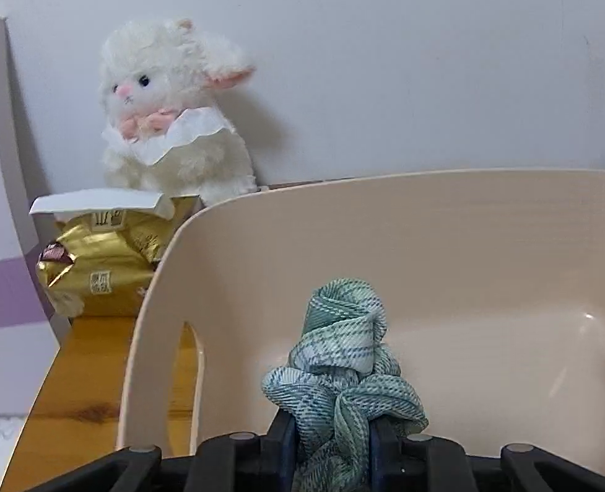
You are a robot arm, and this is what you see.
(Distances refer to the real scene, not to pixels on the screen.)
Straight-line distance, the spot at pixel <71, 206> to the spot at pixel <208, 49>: 19 centimetres.
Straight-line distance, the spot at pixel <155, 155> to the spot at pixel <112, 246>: 9 centimetres.
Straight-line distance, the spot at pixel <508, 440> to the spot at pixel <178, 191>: 34 centimetres.
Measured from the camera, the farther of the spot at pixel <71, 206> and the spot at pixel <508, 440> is the spot at pixel <71, 206>.
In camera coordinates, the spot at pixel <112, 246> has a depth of 36 centimetres.
